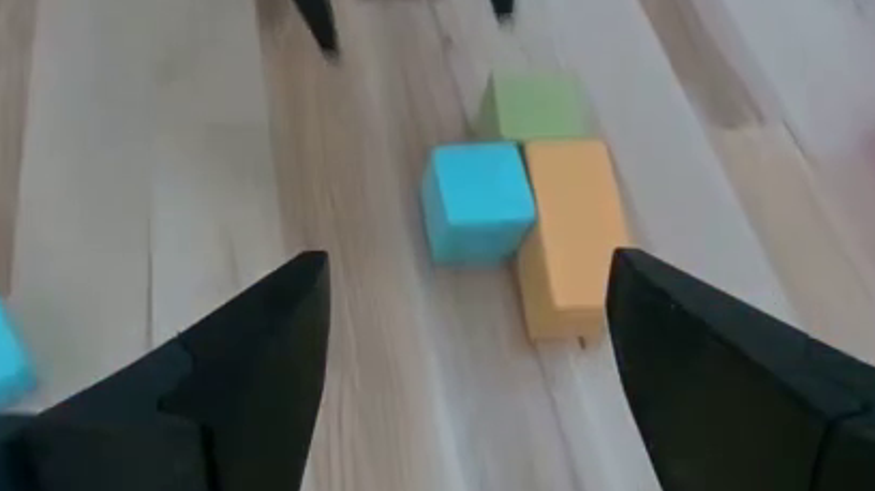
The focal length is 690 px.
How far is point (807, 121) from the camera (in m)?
0.296
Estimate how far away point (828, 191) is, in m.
0.278
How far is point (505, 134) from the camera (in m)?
0.238
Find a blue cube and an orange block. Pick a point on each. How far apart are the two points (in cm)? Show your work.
Blue cube: pixel (475, 187), depth ≈ 22.4 cm
Orange block: pixel (580, 232), depth ≈ 22.1 cm
Difference across the image ≈ 3.6 cm
Depth difference = 22.4 - 22.1 = 0.3 cm
Straight-line distance = √(difference across the image² + depth difference²) = √(3.6² + 0.3²) = 3.6 cm
